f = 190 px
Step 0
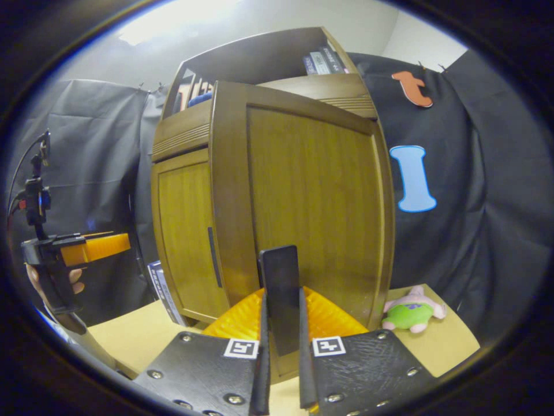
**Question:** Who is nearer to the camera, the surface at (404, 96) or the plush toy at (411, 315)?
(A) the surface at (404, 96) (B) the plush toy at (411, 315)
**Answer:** B

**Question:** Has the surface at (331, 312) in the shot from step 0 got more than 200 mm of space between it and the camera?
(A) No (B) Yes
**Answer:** A

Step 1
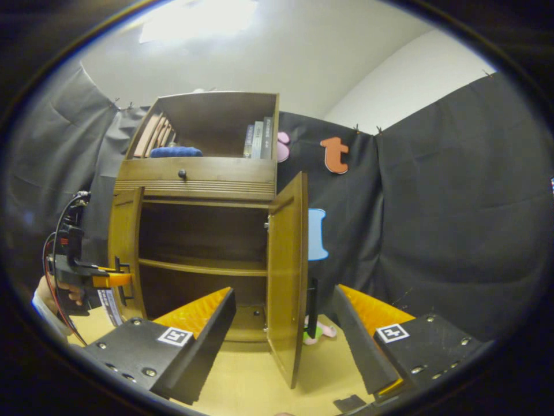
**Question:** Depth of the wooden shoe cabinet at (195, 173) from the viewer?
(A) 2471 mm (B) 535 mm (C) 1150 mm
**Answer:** B

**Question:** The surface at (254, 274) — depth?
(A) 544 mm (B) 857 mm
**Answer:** A

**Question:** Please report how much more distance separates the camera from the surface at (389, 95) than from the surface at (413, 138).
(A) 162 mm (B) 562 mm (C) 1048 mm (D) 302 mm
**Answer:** D

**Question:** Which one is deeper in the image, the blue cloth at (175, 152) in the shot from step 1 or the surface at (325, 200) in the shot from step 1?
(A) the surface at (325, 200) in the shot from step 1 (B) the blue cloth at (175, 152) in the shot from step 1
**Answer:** A

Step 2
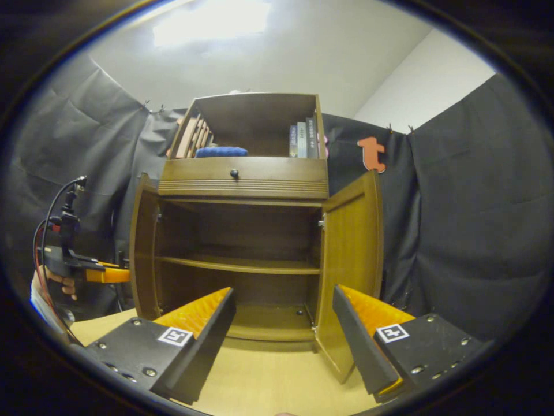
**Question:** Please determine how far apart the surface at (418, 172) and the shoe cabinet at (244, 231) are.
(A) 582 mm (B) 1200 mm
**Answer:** B

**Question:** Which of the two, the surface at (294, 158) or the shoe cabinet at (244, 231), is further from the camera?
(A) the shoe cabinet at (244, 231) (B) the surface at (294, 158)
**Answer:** A

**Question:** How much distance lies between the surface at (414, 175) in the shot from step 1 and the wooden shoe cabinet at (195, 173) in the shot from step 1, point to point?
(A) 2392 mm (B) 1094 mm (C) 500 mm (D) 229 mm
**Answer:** B

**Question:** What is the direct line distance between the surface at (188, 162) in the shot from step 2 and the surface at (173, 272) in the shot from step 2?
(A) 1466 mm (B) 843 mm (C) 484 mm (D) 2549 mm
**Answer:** C

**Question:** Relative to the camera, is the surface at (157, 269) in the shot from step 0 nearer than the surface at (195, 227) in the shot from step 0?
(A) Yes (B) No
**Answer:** B

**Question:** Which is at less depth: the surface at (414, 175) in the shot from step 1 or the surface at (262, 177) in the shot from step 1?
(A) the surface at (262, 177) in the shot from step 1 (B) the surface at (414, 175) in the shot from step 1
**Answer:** A

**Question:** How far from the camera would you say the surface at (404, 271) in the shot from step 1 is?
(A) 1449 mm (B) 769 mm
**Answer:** B

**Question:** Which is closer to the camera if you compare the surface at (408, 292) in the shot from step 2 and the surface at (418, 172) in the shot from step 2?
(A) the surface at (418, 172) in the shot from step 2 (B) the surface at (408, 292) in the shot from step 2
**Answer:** B

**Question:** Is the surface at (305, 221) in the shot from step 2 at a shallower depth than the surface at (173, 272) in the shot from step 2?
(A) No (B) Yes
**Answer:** A

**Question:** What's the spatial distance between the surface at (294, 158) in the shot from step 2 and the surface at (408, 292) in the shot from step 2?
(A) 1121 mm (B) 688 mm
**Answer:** A

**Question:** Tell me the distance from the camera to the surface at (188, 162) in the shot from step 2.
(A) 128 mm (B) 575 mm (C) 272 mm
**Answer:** B

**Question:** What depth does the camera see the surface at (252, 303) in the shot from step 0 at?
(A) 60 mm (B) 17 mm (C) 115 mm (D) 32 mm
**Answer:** C

